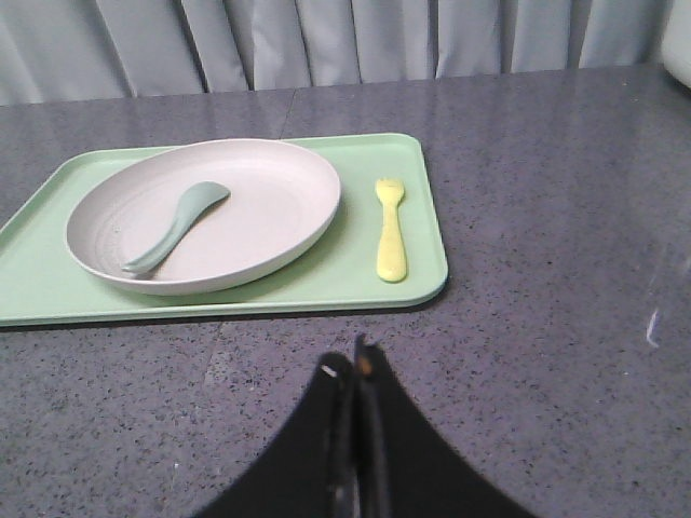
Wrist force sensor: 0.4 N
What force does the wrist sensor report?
The wrist sensor reports a force of 0.4 N.
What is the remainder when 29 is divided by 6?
The remainder is 5
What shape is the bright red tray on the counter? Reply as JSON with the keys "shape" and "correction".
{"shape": "rectangular with rounded corners", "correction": "The tray is pale green, not bright red."}
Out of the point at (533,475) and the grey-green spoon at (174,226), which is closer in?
The point at (533,475).
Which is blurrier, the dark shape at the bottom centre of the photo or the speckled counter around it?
The dark shape at the bottom centre is blurrier.
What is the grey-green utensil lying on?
It is lying on the pale pinkish-white plate.
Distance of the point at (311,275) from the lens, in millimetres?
401mm.
